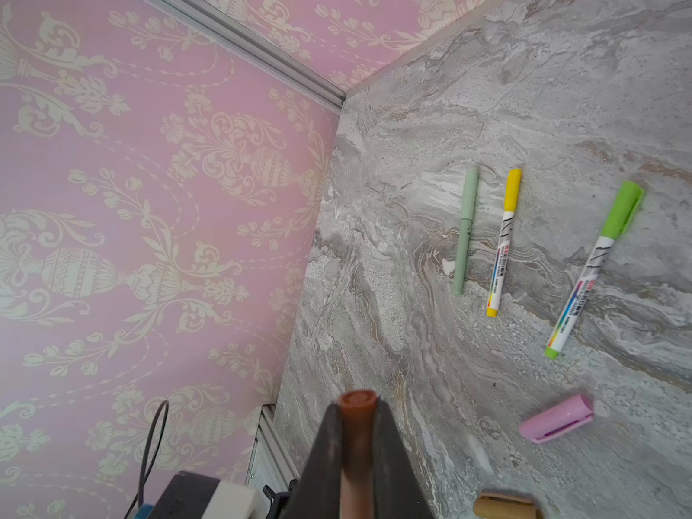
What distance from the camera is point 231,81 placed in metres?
0.605

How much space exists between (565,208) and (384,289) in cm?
24.2

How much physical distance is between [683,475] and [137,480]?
2.665ft

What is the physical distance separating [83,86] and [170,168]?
6.40 inches

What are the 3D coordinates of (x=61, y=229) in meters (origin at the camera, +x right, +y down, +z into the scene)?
(-0.473, -0.047, 0.500)

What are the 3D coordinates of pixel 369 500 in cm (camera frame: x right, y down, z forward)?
(0.7, 6.3, 8.3)

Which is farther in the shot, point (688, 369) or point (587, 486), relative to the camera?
point (587, 486)

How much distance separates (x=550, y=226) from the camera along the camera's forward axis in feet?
0.855

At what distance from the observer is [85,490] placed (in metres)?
0.564

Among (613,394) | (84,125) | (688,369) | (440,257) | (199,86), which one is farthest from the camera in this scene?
(199,86)

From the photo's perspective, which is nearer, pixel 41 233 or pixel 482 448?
pixel 482 448

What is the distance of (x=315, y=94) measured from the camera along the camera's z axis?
2.265 ft

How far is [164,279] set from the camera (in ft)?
1.923

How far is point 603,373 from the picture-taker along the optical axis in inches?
8.41

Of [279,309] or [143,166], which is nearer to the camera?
[143,166]

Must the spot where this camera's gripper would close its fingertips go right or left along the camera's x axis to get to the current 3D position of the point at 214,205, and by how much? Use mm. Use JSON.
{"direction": "left", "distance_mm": 275}

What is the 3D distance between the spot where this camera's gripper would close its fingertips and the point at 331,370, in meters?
0.435

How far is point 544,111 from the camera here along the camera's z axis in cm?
28.3

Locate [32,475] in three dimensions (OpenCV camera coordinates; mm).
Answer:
(-535, 344, 523)

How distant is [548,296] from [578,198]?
3.32 inches

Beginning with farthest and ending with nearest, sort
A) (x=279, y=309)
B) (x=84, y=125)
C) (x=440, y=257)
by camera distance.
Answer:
(x=279, y=309) → (x=84, y=125) → (x=440, y=257)

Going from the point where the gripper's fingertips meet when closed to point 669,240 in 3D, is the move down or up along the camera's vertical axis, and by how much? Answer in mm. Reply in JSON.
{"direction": "up", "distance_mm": 61}

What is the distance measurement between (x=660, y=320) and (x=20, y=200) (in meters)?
0.787

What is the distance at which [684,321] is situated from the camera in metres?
0.184

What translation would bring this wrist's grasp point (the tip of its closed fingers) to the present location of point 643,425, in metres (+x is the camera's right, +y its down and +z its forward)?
(0.199, 0.057, 0.096)

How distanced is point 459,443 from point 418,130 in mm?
383

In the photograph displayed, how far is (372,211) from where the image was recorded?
49.5 cm
